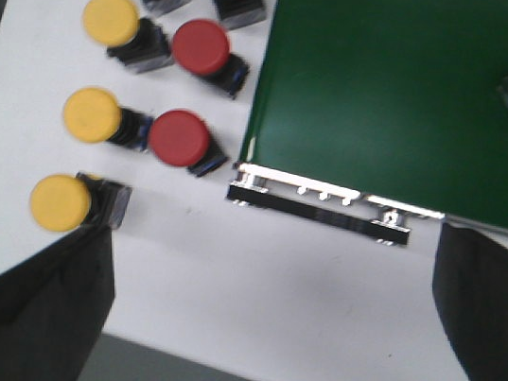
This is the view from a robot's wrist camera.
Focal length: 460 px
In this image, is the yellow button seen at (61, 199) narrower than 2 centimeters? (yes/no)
No
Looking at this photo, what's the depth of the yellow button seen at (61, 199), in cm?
29.3 centimeters
